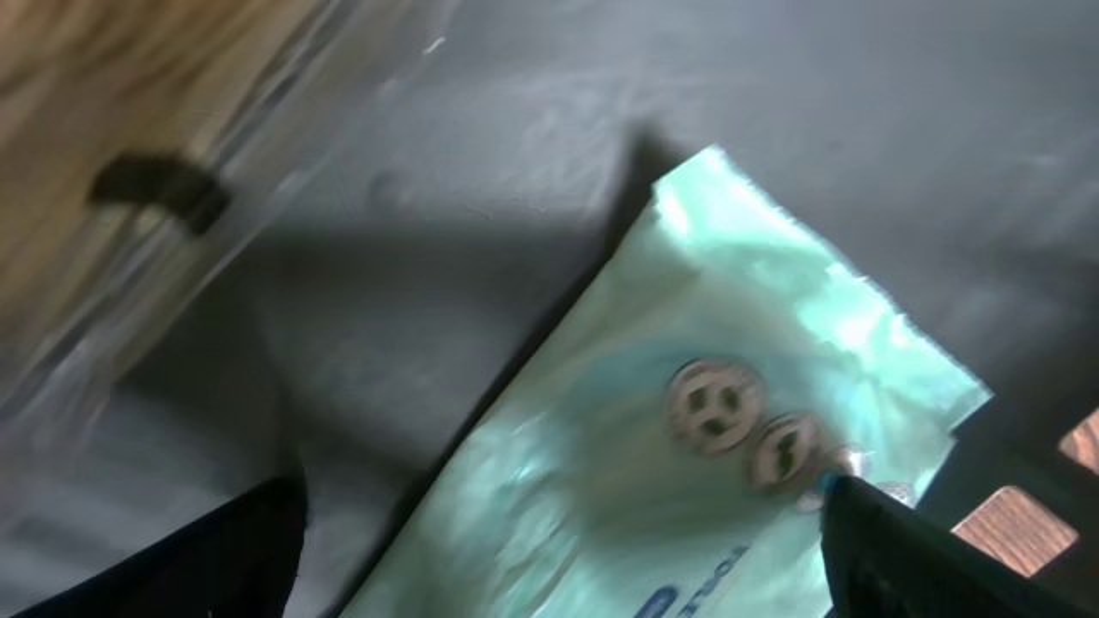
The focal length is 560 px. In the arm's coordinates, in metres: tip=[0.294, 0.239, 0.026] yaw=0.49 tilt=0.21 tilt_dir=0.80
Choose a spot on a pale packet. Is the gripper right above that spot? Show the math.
Pale packet: pixel (687, 447)
Where the gripper would land: (545, 508)
Gap right in the image ≈ 0.022 m
Gap up in the image ≈ 0.014 m
Image right, in the arm's axes = (cos(yaw), sin(yaw)) = (cos(0.49), sin(0.49)) = (0.882, 0.471)
Image up, in the arm's axes = (-sin(yaw), cos(yaw)) = (-0.471, 0.882)
Move = gap right × image right + gap up × image up = 0.022 × (0.882, 0.471) + 0.014 × (-0.471, 0.882) = (0.013, 0.023) m
Target = tip + move = (0.294, 0.239) + (0.013, 0.023) = (0.307, 0.262) m
Distance to move = √(0.013² + 0.023²) = 0.026 m
Lined up (within 0.02 m)? 0.026 ≥ 0.02, so no
